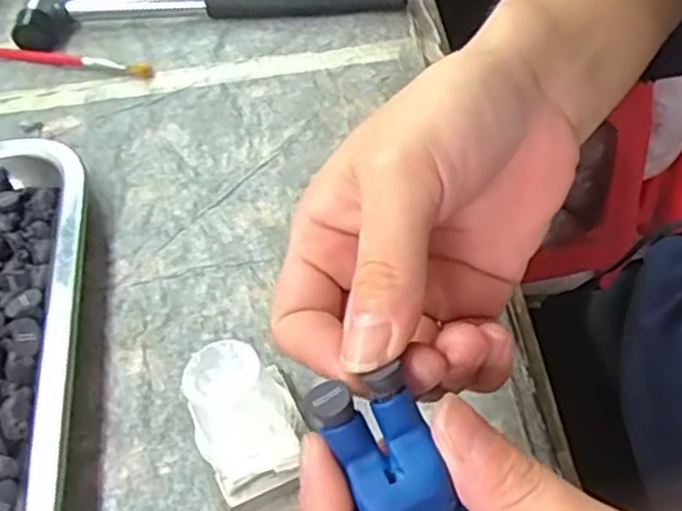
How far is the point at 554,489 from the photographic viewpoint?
167mm

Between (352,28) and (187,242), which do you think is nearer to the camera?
(187,242)

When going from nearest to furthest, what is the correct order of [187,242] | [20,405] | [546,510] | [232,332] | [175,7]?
[546,510], [20,405], [232,332], [187,242], [175,7]

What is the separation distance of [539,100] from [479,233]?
43 mm

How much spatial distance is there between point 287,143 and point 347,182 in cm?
20.3

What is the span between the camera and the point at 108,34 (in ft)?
1.625

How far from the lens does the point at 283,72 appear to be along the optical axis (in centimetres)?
45.3

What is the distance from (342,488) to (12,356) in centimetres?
20.3

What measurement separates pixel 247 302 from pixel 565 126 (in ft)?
0.579

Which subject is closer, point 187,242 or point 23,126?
point 187,242

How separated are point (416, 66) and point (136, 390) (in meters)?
0.252

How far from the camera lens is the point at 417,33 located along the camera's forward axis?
0.465 m

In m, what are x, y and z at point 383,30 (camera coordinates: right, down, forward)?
(0.027, -0.142, 0.466)

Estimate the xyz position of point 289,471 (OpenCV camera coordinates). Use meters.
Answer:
(-0.019, 0.080, 0.279)

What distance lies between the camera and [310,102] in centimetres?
42.7

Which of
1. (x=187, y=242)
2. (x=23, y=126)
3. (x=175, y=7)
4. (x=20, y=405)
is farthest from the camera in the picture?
(x=175, y=7)

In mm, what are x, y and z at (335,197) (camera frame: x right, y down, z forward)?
(-1, -17, 212)

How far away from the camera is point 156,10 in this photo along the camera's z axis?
1.622 feet

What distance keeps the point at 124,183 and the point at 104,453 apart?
153 mm

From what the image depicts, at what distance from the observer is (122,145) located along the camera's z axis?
0.422 m

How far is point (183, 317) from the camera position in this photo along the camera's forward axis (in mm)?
342

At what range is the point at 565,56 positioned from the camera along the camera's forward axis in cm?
22.4

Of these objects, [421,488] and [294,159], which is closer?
[421,488]
